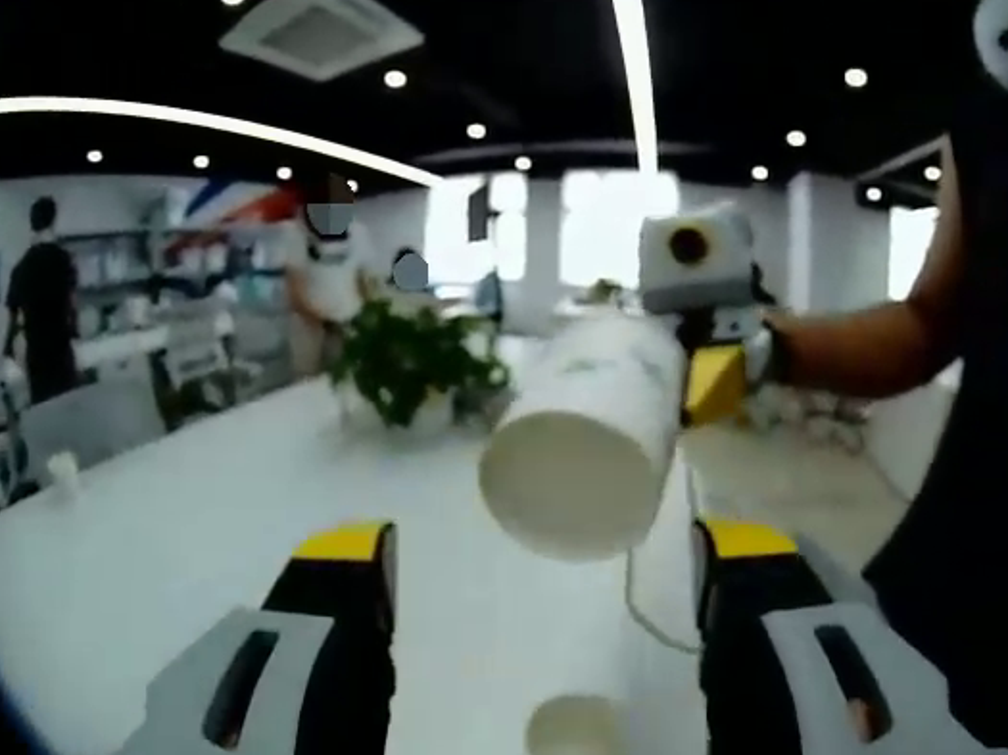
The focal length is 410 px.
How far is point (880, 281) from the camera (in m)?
3.480
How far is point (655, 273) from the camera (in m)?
0.253
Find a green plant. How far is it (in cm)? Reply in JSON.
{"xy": [400, 358], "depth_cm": 75.6}
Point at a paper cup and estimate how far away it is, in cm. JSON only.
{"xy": [578, 454], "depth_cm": 11.0}
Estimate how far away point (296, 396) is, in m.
1.131
